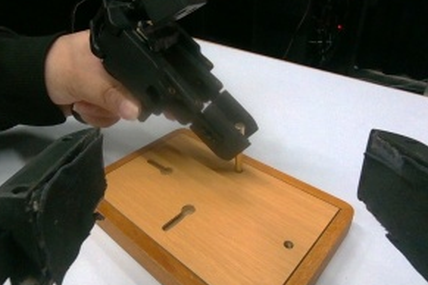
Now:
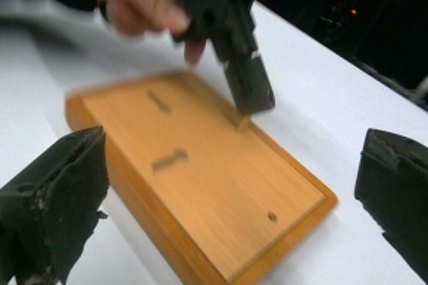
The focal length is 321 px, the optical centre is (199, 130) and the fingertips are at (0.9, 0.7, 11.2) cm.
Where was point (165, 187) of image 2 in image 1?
[177, 243]
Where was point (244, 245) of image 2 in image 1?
[265, 280]
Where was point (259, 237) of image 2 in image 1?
[279, 268]
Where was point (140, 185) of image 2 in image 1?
[155, 249]
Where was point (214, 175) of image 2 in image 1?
[222, 219]
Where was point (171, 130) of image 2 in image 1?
[174, 187]
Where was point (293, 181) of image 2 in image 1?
[303, 203]
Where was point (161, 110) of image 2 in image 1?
[162, 172]
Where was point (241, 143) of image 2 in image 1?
[244, 180]
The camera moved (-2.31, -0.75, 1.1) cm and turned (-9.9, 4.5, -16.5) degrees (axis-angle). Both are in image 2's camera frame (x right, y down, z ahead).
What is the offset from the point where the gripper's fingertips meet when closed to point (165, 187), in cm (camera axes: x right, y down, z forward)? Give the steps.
Match in image 1: (177, 243)
Lens distortion: small
Without the rotation = (177, 243) rotated by (9.9, -4.5, 16.5) degrees = (131, 171)
Shift in x = 131 - 165 = -34 px
Pixels from centre = 131 - 199 = -68 px
Depth = (focal length * move right - pixels from centre * move ahead) / shift = (321 * (-2.31) - (-68) * 1.1) / (-34) = (-741.51 - (-74.8)) / (-34) = -666.71 / (-34) = 19.6 cm
Right of the camera = (x - centre x) * depth / focal length = (165 - 199) * 19.6 / 321 = -2.1 cm
Down from the camera = (y - centre y) * depth / focal length = (187 - 130) * 19.6 / 321 = 3.5 cm
From the fingertips = (right, down, depth) - fingertips = (-2.1, 3.5, 19.6) - (0.9, 0.7, 11.2) = (-3.0, 2.8, 8.4) cm
Is that point where the fingertips would close? no
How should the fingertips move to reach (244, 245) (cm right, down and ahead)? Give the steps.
Match in image 1: (265, 280)
Lens distortion: small
Without the rotation = (265, 280) rotated by (9.9, -4.5, 16.5) degrees = (202, 225)
Shift in x = 202 - 244 = -42 px
Pixels from centre = 202 - 199 = 3 px
Depth = (focal length * move right - pixels from centre * move ahead) / shift = (321 * (-2.31) - 3 * 1.1) / (-42) = (-741.51 - 3.3) / (-42) = -744.81 / (-42) = 17.7 cm
Right of the camera = (x - centre x) * depth / focal length = (244 - 199) * 17.7 / 321 = 2.5 cm
Down from the camera = (y - centre y) * depth / focal length = (245 - 130) * 17.7 / 321 = 6.3 cm
From the fingertips = (right, down, depth) - fingertips = (2.5, 6.3, 17.7) - (0.9, 0.7, 11.2) = (1.6, 5.6, 6.5) cm
Is that point where the fingertips would close? no
